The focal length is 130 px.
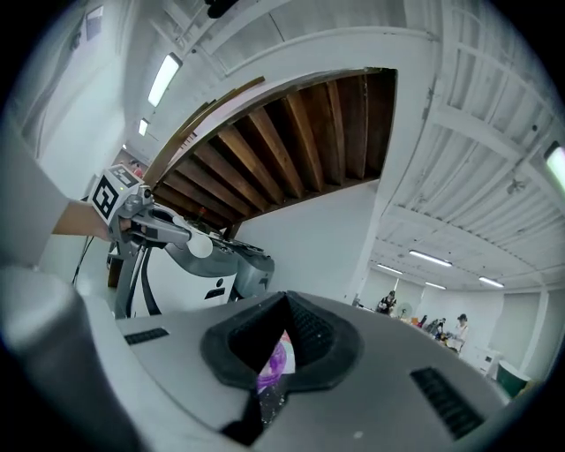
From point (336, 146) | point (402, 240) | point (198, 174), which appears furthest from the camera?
point (402, 240)

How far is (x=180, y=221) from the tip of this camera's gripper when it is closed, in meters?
0.225

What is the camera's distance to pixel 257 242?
1.837 m

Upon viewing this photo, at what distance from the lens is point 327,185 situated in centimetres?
164.8

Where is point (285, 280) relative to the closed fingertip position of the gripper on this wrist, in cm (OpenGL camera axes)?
(0.5, -59.8, -144.3)

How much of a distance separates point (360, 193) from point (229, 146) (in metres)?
1.531

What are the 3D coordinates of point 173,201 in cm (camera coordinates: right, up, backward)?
(-139.2, 30.9, -135.3)

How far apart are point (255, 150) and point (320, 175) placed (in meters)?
0.789

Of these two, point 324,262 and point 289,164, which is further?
point 324,262

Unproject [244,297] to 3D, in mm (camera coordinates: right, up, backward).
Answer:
(-379, -641, -1102)

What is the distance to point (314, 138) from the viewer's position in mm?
1073

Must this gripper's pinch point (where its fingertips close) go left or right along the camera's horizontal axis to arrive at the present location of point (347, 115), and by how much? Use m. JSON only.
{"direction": "right", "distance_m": 0.516}

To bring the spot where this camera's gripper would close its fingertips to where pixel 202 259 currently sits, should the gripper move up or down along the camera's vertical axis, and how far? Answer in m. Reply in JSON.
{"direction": "down", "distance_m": 0.101}

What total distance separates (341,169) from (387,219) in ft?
5.520

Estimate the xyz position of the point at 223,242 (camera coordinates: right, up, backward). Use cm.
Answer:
(-36.7, -9.3, -74.5)

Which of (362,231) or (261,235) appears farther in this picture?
(261,235)

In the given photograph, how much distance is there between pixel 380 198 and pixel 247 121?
1799 mm

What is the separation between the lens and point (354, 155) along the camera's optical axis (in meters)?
1.219

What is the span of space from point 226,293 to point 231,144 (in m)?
1.108

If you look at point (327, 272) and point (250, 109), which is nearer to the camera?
point (250, 109)

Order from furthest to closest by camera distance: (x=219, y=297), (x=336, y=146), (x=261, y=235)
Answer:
1. (x=261, y=235)
2. (x=336, y=146)
3. (x=219, y=297)

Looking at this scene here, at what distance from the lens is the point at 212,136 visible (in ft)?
2.629

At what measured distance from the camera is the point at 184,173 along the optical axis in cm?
105.6

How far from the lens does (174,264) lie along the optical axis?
1.503 feet

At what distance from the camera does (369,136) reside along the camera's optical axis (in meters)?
1.052

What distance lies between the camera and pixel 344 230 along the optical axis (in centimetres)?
148.1

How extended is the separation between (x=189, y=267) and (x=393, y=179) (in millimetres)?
1888
